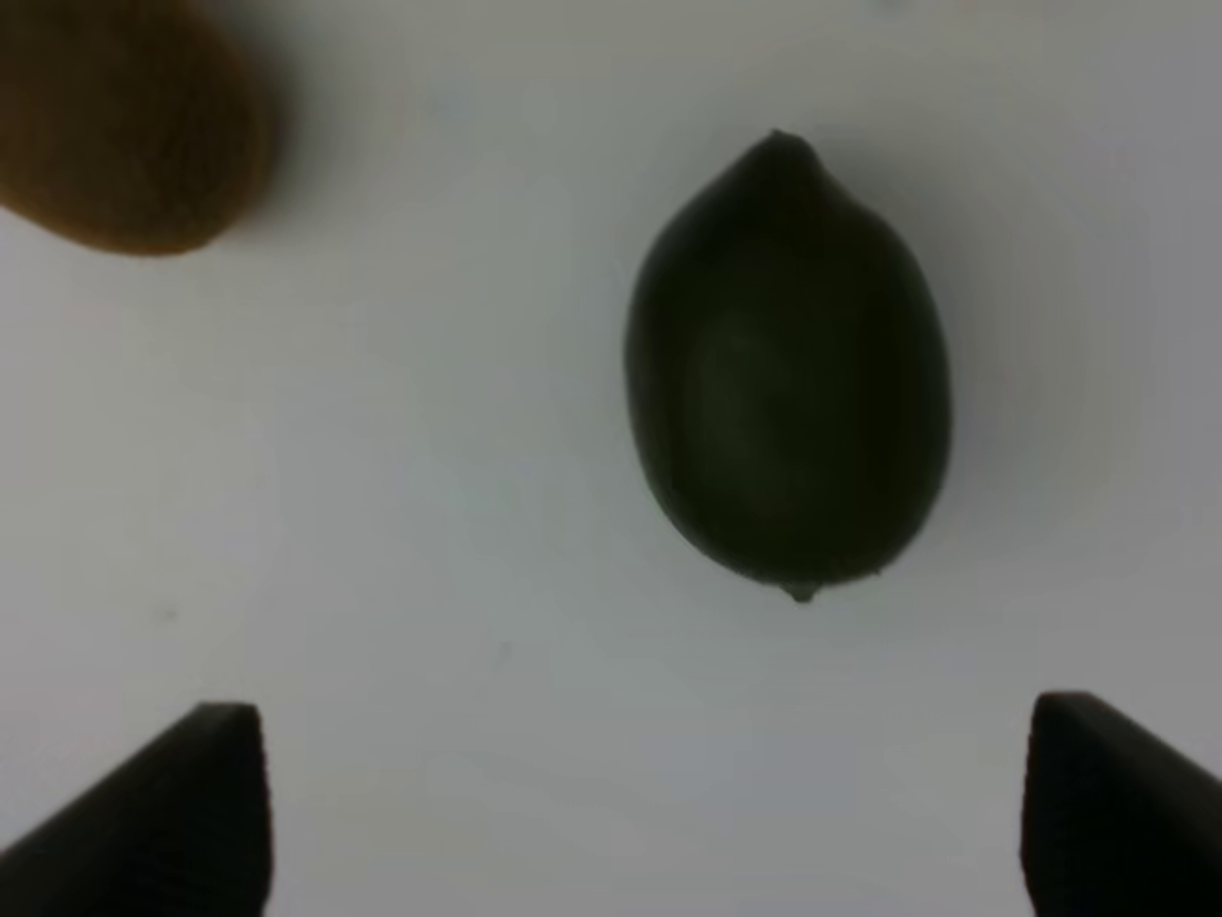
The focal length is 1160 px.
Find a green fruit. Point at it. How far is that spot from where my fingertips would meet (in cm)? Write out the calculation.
Where the fingertips would meet: pixel (639, 750), depth ≈ 12.0 cm
Green fruit: pixel (787, 365), depth ≈ 19.8 cm
Ahead = object depth - fingertip depth = 19.8 - 12.0 = 7.8 cm
Right of the fingertips ≈ 2.7 cm
Down from the fingertips ≈ -4.6 cm
Distance = √(ahead² + right² + down²) = √(7.8² + 2.7² + (-4.6)²) = 9.4 cm
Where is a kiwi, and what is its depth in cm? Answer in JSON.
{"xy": [125, 125], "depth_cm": 21.7}
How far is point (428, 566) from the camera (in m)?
0.271
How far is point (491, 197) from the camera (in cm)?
25.6
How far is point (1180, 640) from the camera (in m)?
0.255
